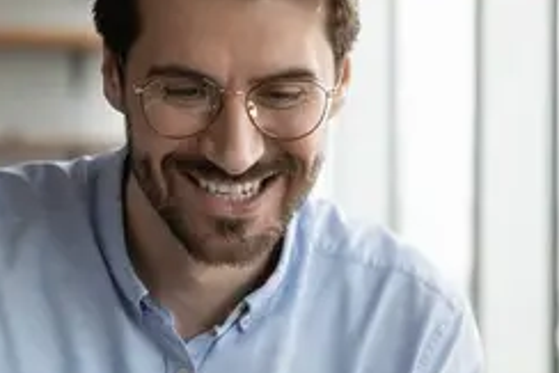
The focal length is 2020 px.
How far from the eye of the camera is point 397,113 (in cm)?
563

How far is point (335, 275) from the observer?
1975 mm

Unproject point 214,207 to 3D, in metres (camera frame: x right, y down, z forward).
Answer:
(-0.06, 0.02, 1.78)

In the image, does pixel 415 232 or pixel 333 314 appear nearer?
pixel 333 314

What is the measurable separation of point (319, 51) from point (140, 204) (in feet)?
0.79

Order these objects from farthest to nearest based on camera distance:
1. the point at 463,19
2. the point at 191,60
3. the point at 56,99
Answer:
the point at 56,99 → the point at 463,19 → the point at 191,60

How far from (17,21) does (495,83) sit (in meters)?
2.41

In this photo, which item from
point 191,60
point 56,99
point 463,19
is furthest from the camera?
point 56,99

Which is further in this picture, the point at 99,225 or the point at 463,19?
the point at 463,19

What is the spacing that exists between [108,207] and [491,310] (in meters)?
2.69

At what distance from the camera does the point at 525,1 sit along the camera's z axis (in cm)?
445

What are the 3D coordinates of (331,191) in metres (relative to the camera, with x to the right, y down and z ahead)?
(0.14, 0.01, 5.66)

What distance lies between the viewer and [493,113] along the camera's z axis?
451 cm

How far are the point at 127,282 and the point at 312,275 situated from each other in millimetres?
193

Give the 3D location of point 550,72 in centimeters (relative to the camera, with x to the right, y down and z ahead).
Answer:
(58, -25, 436)

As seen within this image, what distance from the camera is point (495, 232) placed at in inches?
179

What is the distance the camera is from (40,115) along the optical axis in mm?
6466

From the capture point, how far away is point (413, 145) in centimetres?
546

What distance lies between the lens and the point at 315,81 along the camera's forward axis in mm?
1776

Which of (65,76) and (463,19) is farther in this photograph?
(65,76)

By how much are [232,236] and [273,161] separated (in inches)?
3.1

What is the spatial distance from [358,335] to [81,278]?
0.90 feet

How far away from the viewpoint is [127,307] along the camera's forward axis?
189cm
